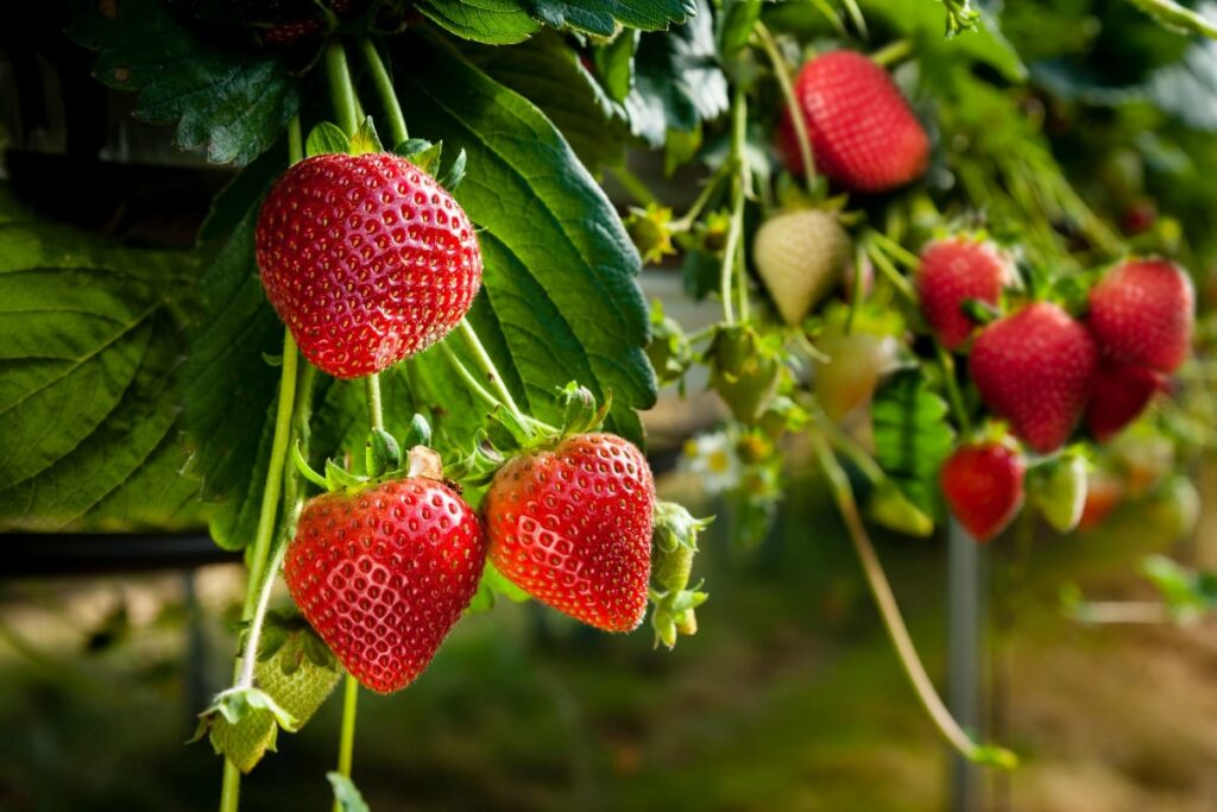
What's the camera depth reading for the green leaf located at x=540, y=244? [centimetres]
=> 33.2
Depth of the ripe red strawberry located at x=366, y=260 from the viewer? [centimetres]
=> 28.6
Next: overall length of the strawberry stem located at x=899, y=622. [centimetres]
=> 10.3
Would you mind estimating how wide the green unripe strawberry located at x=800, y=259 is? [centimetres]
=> 2.2
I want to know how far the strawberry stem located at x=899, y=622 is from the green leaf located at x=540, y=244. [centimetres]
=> 21.4
